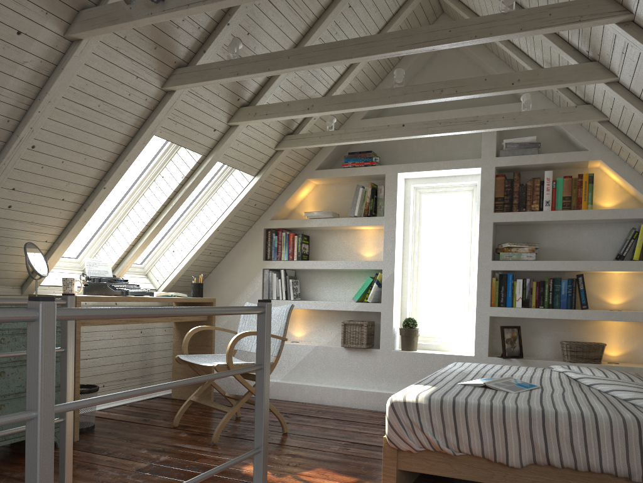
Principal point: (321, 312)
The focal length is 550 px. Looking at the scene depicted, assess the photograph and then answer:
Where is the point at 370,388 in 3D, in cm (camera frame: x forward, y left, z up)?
(422, -37, -58)

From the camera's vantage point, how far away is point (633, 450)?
1.87 m

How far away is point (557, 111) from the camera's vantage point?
10.4 ft

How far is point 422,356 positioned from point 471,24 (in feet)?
7.77

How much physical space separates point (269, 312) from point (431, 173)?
9.29ft

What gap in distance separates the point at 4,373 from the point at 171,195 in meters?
1.51

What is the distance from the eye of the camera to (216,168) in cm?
410

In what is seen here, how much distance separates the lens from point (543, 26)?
82.2 inches

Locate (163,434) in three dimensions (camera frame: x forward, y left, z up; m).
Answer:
(3.26, 0.93, -0.72)

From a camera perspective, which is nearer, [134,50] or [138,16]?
[138,16]

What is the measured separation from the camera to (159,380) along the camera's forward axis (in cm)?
449

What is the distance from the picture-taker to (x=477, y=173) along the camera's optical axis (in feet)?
13.2

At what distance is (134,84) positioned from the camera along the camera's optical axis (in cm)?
269

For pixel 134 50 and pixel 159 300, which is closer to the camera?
pixel 134 50

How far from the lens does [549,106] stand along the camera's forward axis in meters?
3.68

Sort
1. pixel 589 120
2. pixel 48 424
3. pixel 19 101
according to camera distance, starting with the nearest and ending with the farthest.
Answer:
1. pixel 48 424
2. pixel 19 101
3. pixel 589 120

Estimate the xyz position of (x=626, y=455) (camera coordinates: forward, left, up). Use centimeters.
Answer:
(188, -104, -48)

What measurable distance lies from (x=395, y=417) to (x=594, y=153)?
8.15 ft

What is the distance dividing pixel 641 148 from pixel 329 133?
6.14 ft

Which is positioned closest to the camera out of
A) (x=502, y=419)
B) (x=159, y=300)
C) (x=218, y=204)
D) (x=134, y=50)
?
(x=502, y=419)

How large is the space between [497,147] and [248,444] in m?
2.65

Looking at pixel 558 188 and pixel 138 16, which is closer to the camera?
pixel 138 16

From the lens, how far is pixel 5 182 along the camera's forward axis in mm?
2650
